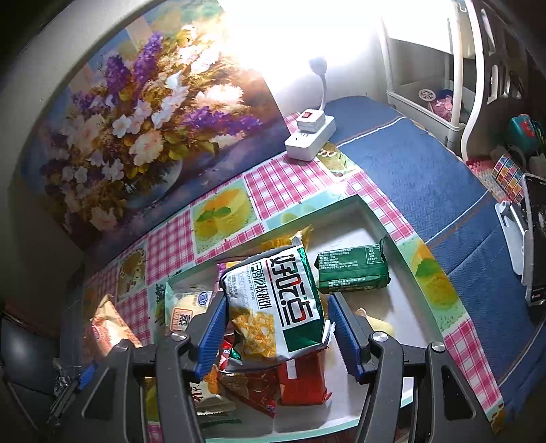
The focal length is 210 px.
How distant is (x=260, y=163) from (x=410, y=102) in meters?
0.388

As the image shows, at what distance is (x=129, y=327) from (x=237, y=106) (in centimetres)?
44.9

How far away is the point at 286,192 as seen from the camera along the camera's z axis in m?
0.319

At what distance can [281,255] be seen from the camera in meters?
0.122

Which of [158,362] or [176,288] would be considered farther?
[176,288]

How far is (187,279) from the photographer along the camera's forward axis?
0.907 feet

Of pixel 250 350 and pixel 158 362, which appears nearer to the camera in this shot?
pixel 158 362

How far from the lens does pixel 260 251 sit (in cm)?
26.3

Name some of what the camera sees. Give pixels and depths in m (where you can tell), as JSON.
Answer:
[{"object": "white-and-green cracker packet", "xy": [276, 306], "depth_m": 0.106}, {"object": "white shelf", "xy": [426, 85]}, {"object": "white power strip", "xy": [309, 136], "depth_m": 0.323}, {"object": "tray", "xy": [405, 304], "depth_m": 0.184}, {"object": "blue cloth", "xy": [426, 177], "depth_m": 0.244}, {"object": "green packet", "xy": [351, 272], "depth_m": 0.198}]

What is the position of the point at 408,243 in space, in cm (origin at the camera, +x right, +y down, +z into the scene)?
(15.7, 0.4, 21.5)

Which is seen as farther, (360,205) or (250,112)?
(250,112)

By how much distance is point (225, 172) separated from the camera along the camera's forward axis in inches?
14.75

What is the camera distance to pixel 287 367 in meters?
0.170

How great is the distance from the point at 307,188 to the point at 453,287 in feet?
0.798

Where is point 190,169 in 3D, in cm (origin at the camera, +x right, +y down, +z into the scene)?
(-16.1, -13.3, 35.3)

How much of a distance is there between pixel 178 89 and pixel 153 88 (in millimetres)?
50

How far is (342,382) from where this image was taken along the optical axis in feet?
0.549

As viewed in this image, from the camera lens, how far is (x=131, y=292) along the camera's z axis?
0.340 m
